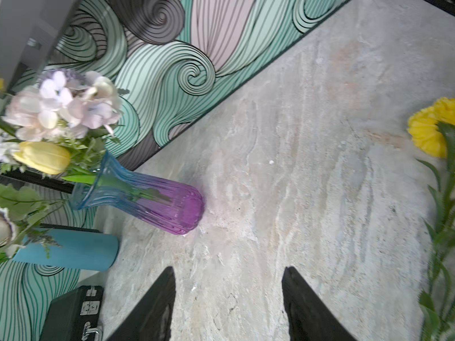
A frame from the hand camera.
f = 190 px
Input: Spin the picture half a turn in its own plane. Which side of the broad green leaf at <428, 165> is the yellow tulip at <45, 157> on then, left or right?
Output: right
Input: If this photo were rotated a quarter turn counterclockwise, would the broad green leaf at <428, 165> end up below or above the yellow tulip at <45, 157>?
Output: above
